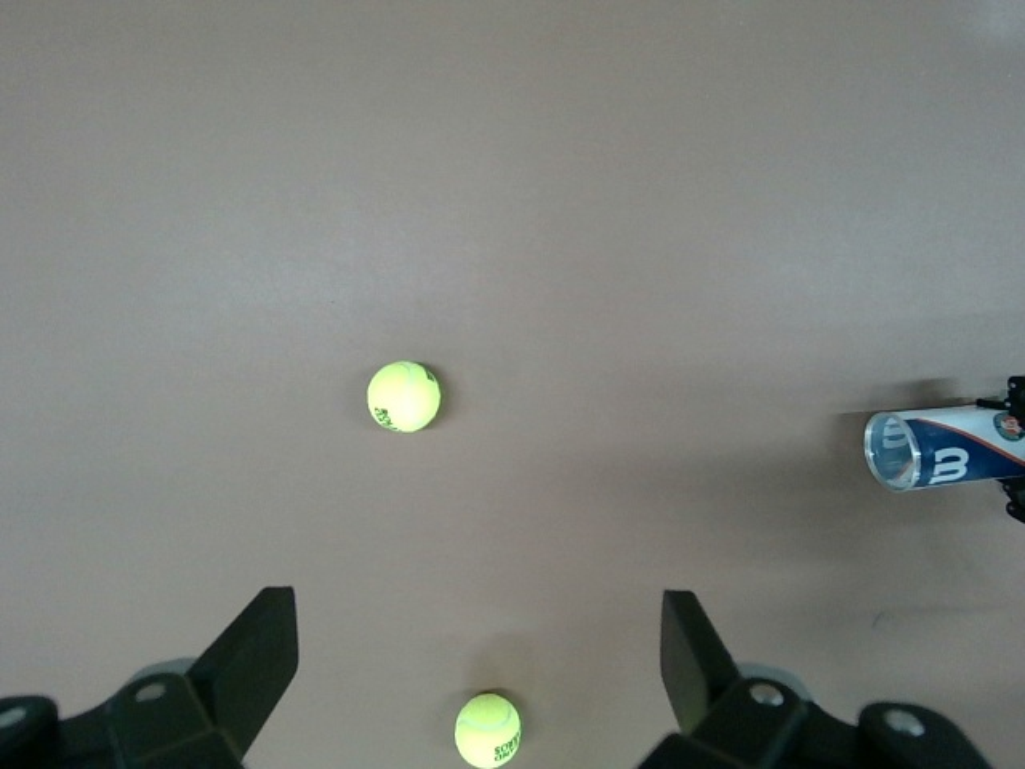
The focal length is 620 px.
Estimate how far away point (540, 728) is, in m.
0.672
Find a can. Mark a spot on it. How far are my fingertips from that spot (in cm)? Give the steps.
Where the fingertips would meet: pixel (478, 626), depth ≈ 16.4 cm
Can: pixel (945, 447), depth ≈ 53.7 cm
Ahead = object depth - fingertip depth = 53.7 - 16.4 = 37.3 cm
Right of the fingertips ≈ 38.4 cm
Down from the fingertips ≈ -1.3 cm
Total distance = √(ahead² + right² + down²) = √(37.3² + 38.4² + (-1.3)²) = 53.5 cm
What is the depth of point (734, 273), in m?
0.613
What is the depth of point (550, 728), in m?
0.671
